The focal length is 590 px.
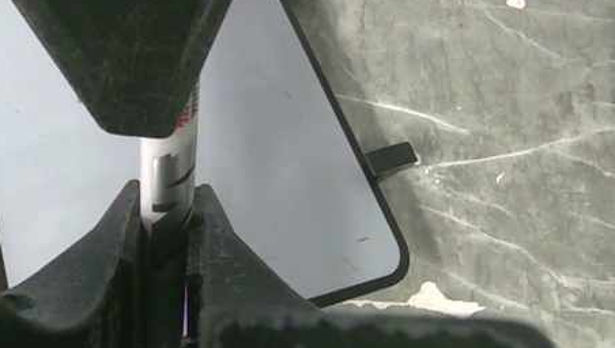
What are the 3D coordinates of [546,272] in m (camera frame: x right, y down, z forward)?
(0.119, 0.050, 0.331)

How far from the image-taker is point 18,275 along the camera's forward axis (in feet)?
0.748

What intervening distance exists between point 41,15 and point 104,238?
4.6cm

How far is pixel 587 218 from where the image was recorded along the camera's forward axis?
12.92 inches

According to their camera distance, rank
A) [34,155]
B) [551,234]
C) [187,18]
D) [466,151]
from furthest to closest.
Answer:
[466,151], [551,234], [34,155], [187,18]

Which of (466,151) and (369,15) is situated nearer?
(466,151)

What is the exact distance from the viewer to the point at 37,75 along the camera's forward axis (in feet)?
0.893

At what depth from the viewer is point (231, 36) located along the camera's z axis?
0.350 m

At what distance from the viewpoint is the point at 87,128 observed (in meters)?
0.274

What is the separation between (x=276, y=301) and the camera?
3.19 inches

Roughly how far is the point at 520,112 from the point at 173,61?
30.0cm

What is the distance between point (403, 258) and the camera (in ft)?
1.092

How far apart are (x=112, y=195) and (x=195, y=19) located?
8.11 inches

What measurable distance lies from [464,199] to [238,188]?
0.431 feet

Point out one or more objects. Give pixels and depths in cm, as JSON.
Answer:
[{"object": "silver marker", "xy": [170, 162], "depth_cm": 9.8}]

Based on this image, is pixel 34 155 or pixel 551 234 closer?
pixel 34 155

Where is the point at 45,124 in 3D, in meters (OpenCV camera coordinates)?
(-0.125, -0.023, 0.263)

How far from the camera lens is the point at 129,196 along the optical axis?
0.129 m
